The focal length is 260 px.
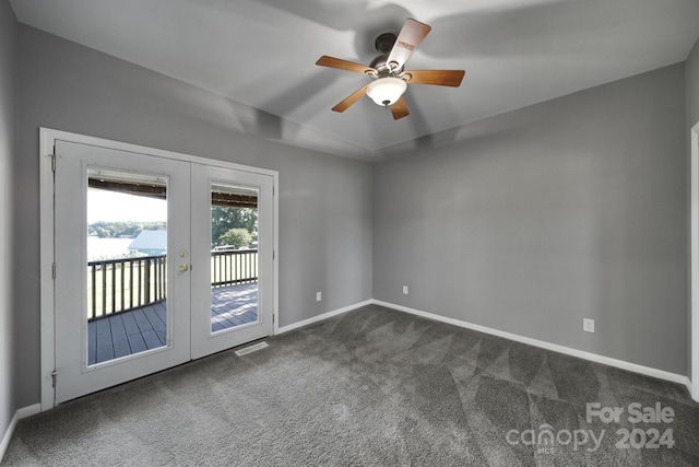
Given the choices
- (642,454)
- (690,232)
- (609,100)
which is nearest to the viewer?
(642,454)

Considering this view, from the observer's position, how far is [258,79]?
244 centimetres

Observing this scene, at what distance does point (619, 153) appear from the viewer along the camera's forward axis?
8.11 feet

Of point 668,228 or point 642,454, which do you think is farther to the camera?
point 668,228

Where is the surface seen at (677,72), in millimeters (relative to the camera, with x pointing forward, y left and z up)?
(2219, -2792, 1366)

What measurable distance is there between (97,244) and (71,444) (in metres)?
1.34

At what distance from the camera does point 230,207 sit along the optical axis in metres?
2.89

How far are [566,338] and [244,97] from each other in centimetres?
427

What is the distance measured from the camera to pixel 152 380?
2275 mm

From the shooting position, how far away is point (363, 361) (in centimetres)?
264

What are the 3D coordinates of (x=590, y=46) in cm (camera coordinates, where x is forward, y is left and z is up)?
(202, -186, 144)

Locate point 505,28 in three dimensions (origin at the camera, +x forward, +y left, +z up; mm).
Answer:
(1834, -1094, 1436)

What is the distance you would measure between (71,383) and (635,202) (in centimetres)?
497

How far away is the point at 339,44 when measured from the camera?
77.9 inches

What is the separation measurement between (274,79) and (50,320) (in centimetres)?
260

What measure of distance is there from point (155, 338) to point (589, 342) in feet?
13.9

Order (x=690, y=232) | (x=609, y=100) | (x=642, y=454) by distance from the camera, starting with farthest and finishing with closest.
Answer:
1. (x=609, y=100)
2. (x=690, y=232)
3. (x=642, y=454)

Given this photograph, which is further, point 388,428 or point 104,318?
point 104,318

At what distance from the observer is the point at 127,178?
2.22m

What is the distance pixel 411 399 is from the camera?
2.05 meters

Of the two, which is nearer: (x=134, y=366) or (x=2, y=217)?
(x=2, y=217)

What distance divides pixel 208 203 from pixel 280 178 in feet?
3.06

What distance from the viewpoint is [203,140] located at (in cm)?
264
